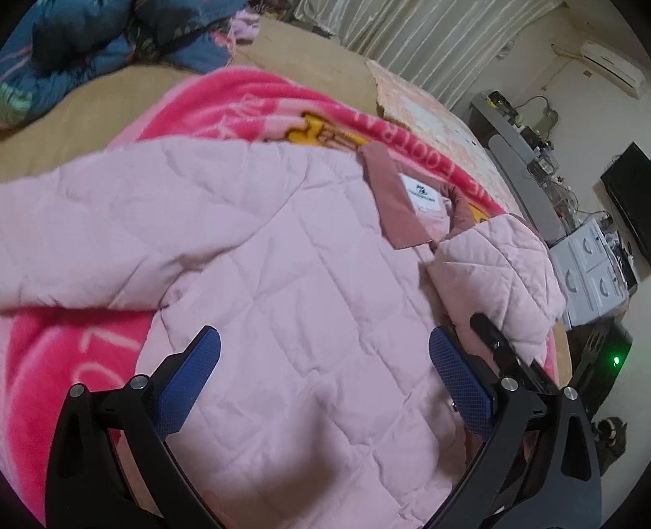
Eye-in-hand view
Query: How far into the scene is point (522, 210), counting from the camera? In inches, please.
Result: 54.3 inches.
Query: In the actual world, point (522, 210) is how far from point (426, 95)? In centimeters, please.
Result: 102.0 centimeters.
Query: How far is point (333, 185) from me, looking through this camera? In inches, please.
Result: 11.0 inches.
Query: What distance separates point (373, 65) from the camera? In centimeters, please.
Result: 103.3 centimeters.
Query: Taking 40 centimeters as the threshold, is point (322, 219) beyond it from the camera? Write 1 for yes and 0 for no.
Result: 0
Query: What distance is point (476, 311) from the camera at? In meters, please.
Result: 0.218 meters.
